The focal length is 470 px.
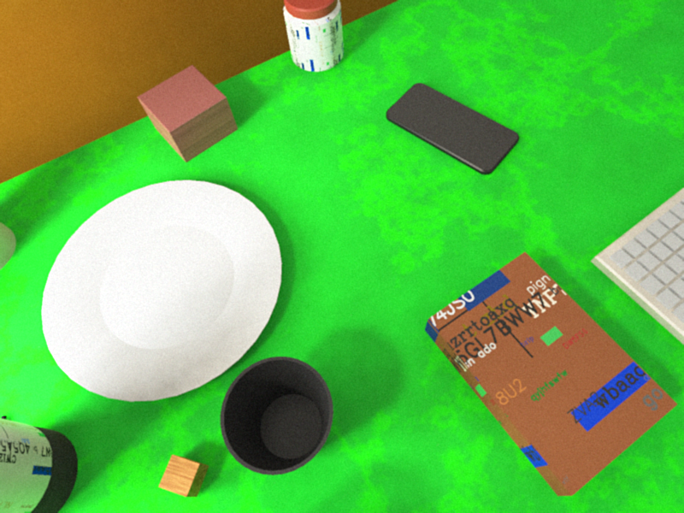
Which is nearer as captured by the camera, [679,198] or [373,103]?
[679,198]

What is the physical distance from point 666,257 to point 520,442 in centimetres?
25.4

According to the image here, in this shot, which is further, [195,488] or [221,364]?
[221,364]

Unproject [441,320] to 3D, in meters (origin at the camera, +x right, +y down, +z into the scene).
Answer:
(0.096, 0.061, 0.455)

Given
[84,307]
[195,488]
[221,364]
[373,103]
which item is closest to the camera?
[195,488]

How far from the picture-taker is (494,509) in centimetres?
40.8

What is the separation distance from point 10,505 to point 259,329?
0.784 feet

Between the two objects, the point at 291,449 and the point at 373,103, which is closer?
the point at 291,449

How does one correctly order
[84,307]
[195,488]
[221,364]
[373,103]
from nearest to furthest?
[195,488]
[221,364]
[84,307]
[373,103]

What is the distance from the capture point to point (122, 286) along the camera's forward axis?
0.525 metres

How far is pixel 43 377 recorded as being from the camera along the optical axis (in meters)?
0.487

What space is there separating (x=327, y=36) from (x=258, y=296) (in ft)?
1.171

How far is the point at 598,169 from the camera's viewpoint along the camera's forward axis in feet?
1.847

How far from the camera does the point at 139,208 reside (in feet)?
1.844

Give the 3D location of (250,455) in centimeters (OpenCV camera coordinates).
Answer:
(-7.5, 16.4, 38.9)

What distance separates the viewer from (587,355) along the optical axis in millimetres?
431

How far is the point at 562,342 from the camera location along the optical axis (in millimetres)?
438

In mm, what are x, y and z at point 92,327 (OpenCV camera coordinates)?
(-265, 76, 500)

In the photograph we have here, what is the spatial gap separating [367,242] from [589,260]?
24.2 cm

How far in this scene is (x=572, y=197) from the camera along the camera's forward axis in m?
0.547

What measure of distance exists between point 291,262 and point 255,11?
642mm

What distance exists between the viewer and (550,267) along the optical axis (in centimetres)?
50.9

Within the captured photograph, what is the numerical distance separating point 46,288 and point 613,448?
22.71 inches
